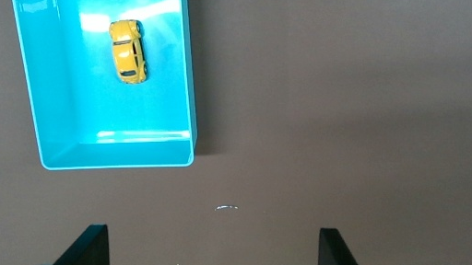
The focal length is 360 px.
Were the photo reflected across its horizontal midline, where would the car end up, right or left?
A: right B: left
B

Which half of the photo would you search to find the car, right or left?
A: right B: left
B

